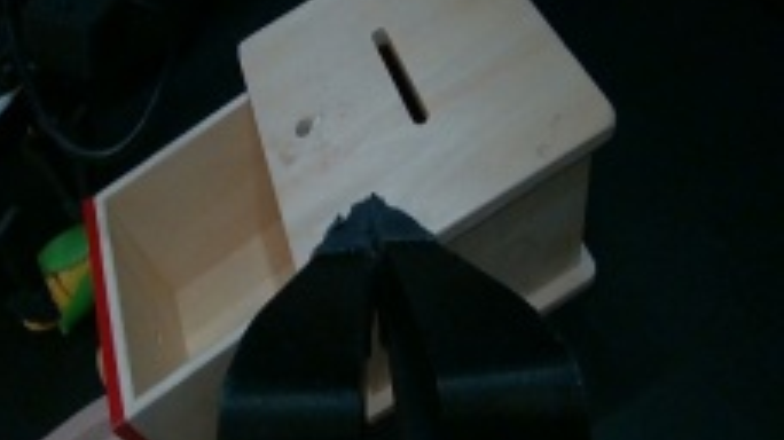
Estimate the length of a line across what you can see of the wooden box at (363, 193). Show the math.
True size ≈ 24.8 cm
Edge pixels: (104, 349), (576, 66)
Apparent size = sqrt((576 - 104)^2 + (349 - 66)^2) = 550 px
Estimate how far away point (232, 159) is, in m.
0.335
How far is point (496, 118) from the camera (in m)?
0.252
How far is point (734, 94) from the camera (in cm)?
34.6
